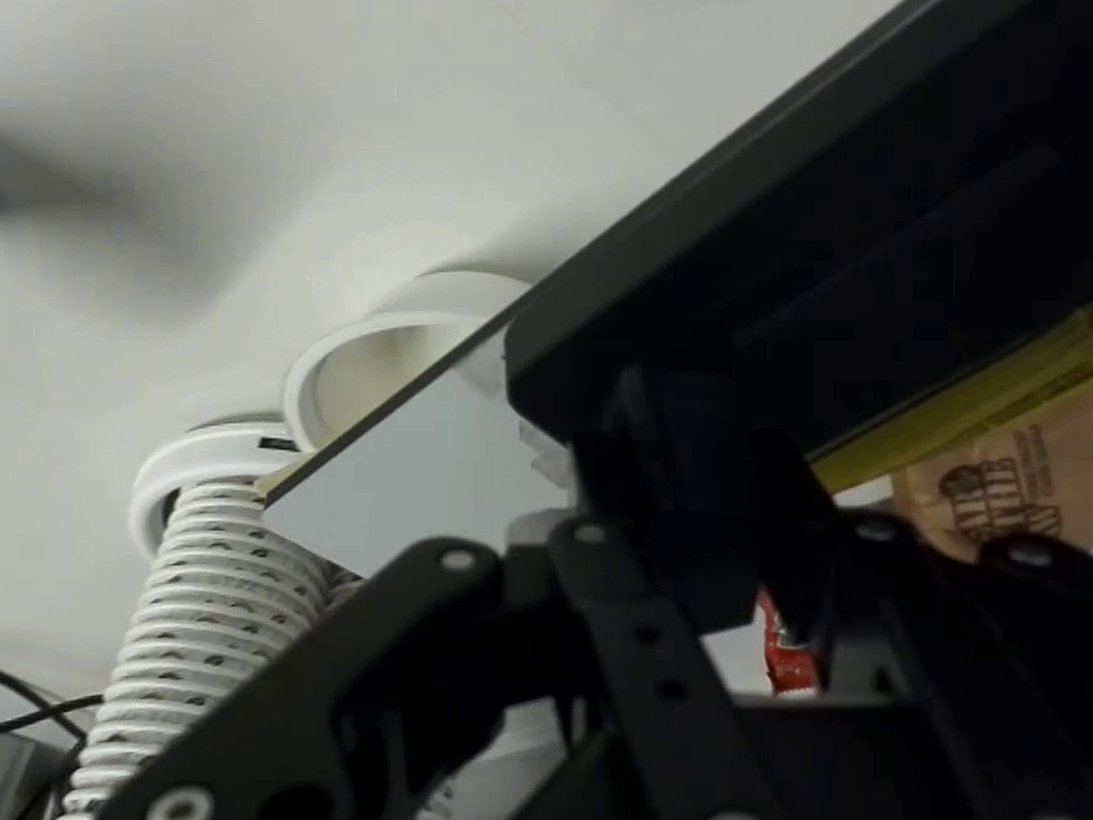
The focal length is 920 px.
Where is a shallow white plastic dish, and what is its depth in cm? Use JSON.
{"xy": [367, 366], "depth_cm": 38.9}
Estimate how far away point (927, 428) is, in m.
0.193
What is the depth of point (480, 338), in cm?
19.5
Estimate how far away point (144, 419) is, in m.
0.505
